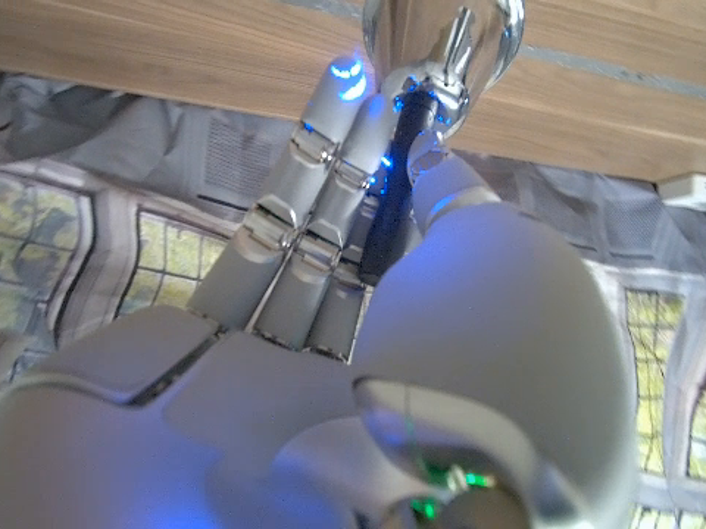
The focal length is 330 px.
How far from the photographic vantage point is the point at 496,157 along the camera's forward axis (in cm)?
68.6

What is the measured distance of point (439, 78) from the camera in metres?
0.14

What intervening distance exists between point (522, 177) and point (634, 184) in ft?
1.00

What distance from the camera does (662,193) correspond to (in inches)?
29.77

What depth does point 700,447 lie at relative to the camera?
727 millimetres

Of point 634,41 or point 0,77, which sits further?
point 0,77

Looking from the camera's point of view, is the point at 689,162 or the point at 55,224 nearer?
the point at 55,224

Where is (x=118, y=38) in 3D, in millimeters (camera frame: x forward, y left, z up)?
(419, 296, 262)

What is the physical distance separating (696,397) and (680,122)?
1.934ft

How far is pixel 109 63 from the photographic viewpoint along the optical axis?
466 millimetres

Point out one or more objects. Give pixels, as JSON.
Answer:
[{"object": "dark handle", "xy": [389, 185]}, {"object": "shiny bell", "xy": [441, 36]}]

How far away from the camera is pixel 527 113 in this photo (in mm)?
527

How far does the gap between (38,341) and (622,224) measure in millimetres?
1113

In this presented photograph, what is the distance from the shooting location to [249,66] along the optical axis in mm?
455

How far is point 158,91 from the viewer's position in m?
0.53

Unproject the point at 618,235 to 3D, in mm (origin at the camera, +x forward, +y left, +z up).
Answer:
(742, -598, 59)

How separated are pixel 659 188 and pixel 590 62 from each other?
1.793 ft

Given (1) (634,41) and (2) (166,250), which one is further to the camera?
(2) (166,250)
